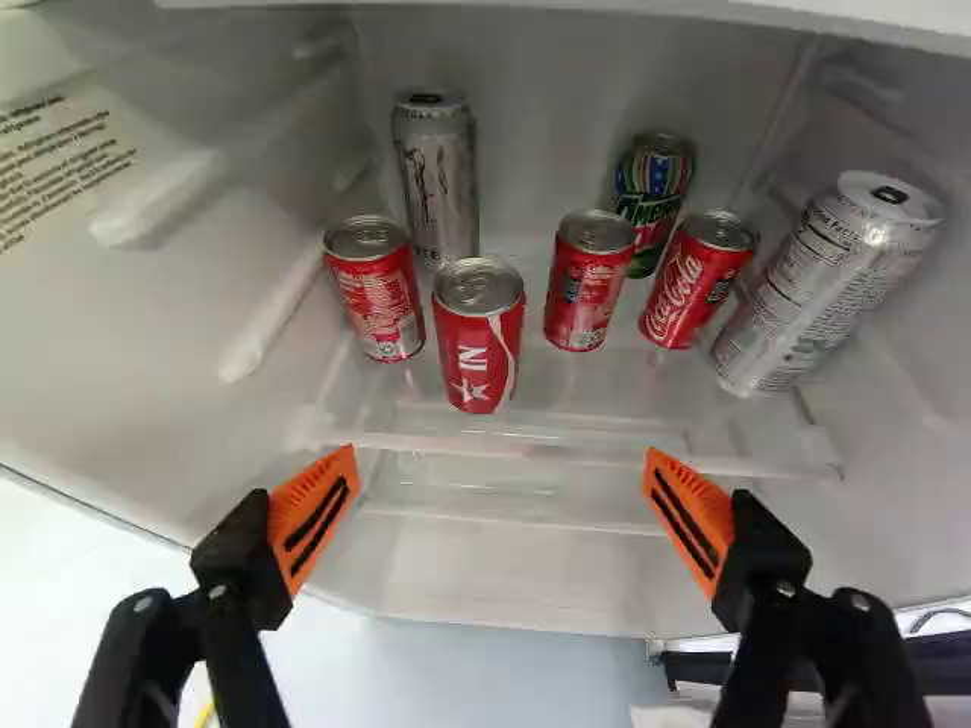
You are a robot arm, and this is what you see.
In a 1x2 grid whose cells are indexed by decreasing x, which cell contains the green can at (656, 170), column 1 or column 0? column 0
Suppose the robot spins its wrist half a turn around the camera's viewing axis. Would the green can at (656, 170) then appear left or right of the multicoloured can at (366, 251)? left
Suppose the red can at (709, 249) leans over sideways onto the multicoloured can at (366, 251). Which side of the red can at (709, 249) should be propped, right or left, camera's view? left
